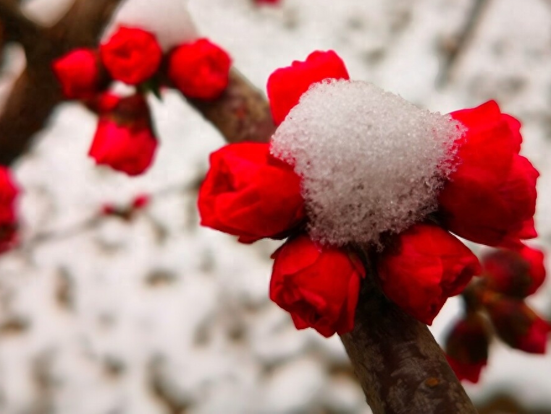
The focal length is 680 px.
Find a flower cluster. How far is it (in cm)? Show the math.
Position in the image: (307, 176)
Edge pixels: (200, 190), (532, 202)
Span in the image = √((532 - 200)² + (202 - 190)²) = 332 px
Actual span ≈ 3.4 cm
Distance from the camera = focal length × actual span / span in the image = 680 × 3.4 / 332 = 7.0 cm
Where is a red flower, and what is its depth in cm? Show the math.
Position in the image: (489, 181)
Edge pixels: (487, 102), (492, 244)
Span in the image = √((492 - 487)² + (244 - 102)²) = 142 px
Actual span ≈ 1.4 cm
Distance from the camera = focal length × actual span / span in the image = 680 × 1.4 / 142 = 6.7 cm
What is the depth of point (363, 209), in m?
0.071
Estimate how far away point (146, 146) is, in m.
0.103
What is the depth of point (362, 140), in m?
0.072
